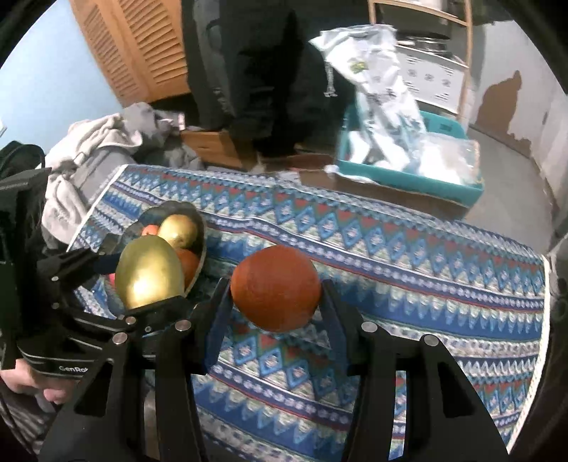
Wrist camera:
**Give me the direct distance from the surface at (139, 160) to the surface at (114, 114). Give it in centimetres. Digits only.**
24.5

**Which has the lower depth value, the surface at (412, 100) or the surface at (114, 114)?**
surface at (412, 100)

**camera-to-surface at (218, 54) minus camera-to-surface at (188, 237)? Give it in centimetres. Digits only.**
7.7

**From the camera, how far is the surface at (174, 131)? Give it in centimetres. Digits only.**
88.4

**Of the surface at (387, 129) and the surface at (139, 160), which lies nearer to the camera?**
surface at (387, 129)

